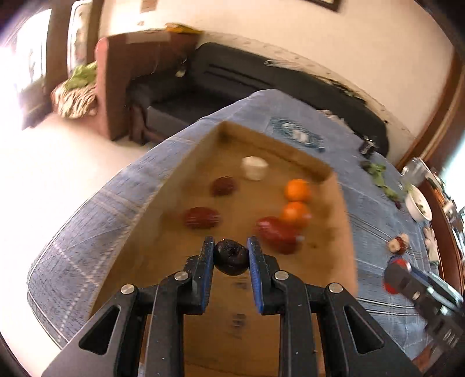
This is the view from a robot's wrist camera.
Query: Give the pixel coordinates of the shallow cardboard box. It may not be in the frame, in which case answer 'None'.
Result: <186, 162>
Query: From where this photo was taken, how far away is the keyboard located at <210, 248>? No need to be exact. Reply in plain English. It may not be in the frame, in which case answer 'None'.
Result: None
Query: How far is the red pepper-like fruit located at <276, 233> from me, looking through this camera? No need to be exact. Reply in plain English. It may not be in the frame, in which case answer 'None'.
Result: Looking through the camera, the red pepper-like fruit located at <276, 233> is about 17 centimeters away.
